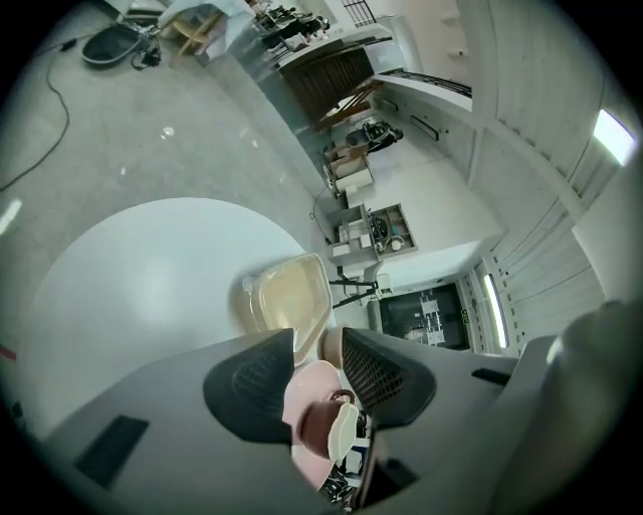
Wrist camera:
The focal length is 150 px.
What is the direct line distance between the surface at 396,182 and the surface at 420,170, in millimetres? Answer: About 671 mm
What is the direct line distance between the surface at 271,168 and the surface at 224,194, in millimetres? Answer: About 832 mm
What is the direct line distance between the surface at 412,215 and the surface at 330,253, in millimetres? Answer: About 1668 mm
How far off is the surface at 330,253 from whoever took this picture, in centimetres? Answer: About 248.2 cm
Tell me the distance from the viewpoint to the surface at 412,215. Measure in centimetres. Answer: About 248.5 cm
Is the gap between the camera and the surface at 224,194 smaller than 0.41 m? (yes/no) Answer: No
